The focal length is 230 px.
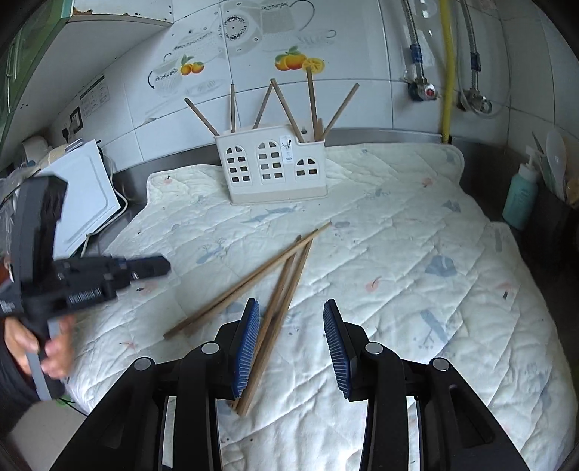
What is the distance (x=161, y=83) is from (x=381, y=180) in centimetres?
57.4

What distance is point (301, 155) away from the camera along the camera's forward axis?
0.38 meters

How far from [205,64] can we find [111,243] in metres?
0.46

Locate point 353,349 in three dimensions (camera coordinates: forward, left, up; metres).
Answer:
(0.077, -0.024, -0.043)

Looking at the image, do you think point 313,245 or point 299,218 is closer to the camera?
point 313,245

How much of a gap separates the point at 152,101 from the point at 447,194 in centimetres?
72.6

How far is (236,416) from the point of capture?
13.7 cm

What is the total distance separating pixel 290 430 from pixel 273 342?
0.08 metres

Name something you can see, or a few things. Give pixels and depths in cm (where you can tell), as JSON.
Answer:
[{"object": "white quilted mat", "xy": [402, 255], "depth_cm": 26.4}, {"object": "white slotted utensil holder", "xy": [275, 169], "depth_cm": 39.5}, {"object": "yellow hose", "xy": [449, 68]}, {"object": "teal bottle", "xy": [520, 196]}, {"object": "white board", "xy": [84, 196]}]

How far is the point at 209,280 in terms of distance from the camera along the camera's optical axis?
274 millimetres

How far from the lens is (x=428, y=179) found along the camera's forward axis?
1.372ft

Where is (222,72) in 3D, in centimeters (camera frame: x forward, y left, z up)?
(39.8, 14.5, 35.9)

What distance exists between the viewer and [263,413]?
138 millimetres

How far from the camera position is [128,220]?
1.758ft

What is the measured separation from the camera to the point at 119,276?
14.6cm

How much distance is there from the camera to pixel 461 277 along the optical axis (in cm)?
21.3

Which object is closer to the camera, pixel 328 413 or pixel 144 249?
pixel 328 413

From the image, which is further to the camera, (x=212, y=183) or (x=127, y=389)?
(x=212, y=183)
